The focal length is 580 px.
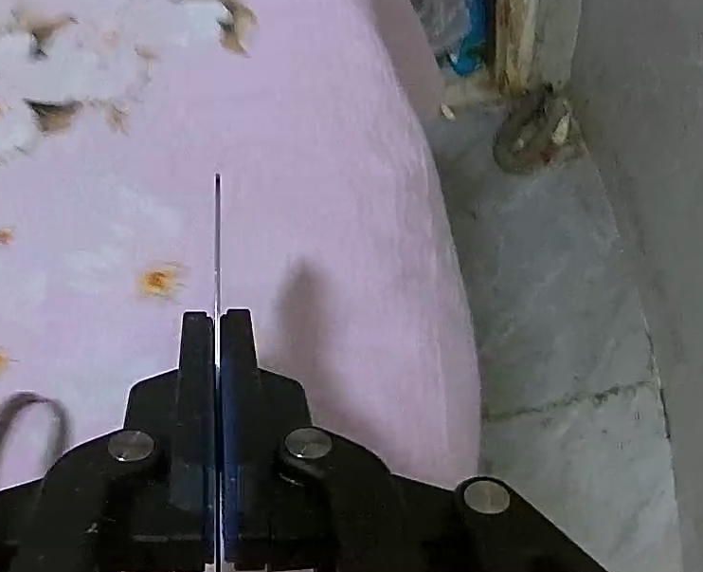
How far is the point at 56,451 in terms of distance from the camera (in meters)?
0.149

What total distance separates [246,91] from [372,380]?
0.117m

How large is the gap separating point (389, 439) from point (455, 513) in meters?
0.071

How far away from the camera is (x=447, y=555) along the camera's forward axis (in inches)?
3.02

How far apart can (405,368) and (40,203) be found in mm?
142

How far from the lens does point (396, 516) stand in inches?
2.92

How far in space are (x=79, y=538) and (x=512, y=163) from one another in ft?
3.523

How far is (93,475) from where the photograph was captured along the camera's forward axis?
74 mm

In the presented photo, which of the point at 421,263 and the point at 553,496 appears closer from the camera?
the point at 421,263

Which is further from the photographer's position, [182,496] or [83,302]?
[83,302]

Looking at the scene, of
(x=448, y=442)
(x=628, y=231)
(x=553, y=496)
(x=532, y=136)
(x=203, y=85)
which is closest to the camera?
(x=448, y=442)

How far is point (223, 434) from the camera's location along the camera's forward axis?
0.093 meters

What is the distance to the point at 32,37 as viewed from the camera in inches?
9.64

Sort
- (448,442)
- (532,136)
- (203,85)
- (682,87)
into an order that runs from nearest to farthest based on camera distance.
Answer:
(448,442) → (203,85) → (682,87) → (532,136)

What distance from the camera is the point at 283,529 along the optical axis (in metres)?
0.077

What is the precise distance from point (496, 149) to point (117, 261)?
999 millimetres

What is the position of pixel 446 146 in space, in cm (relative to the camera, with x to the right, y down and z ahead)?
(19.2, -26.2, 110.8)

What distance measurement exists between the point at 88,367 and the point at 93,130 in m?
0.101

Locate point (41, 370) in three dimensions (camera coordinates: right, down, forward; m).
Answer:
(-0.093, 0.029, 0.160)

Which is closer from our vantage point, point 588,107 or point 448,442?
point 448,442

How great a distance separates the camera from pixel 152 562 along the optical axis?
73mm

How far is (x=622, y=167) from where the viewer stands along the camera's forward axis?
35.60 inches

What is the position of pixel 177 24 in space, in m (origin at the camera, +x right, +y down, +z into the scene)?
(-0.073, -0.114, 0.228)
